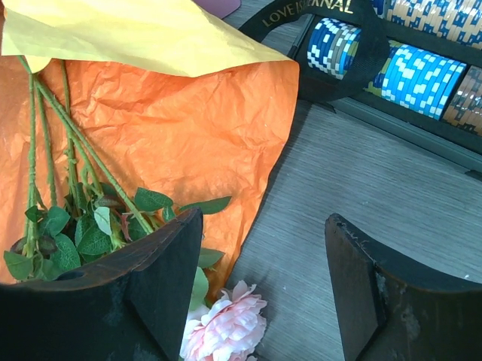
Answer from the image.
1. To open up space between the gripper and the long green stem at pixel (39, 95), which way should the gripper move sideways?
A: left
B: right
B: right
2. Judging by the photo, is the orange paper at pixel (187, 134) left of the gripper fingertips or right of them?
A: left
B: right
A: left
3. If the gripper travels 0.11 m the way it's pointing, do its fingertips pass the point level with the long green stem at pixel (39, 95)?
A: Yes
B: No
B: No
